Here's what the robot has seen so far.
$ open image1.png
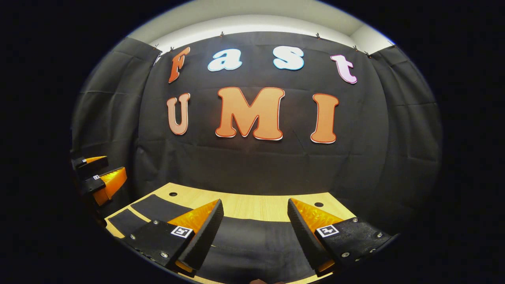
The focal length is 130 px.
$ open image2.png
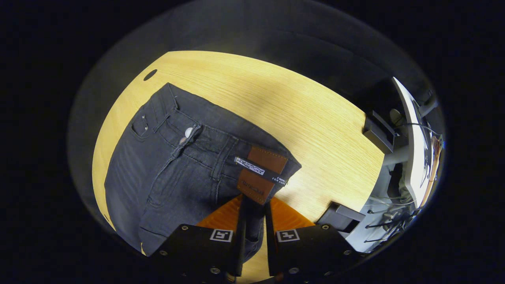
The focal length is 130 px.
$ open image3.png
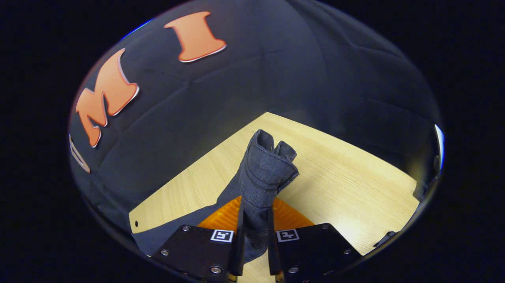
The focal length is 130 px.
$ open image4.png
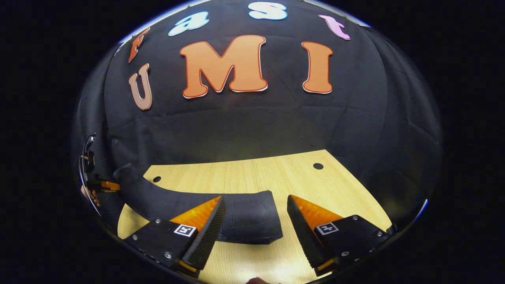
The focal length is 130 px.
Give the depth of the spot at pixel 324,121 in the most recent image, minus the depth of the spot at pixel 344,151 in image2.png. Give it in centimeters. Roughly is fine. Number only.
43
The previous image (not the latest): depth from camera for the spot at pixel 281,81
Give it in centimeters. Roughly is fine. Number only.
52
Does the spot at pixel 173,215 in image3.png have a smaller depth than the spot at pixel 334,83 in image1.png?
Yes.
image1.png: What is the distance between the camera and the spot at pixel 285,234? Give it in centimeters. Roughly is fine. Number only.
34
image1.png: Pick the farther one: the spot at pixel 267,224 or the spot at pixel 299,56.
spot at pixel 299,56
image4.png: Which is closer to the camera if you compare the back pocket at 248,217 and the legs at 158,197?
back pocket
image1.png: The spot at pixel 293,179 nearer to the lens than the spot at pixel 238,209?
No.
